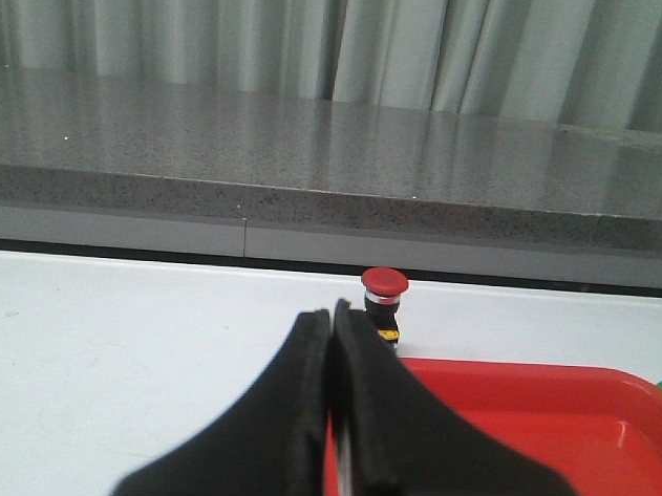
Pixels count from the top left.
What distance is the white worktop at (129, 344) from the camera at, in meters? approx. 0.434 m
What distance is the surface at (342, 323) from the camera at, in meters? approx. 0.111 m
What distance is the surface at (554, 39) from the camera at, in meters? approx. 1.033 m
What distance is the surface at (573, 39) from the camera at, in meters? approx. 1.027 m
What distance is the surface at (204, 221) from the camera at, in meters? approx. 0.554 m
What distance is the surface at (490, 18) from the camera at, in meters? approx. 1.010 m
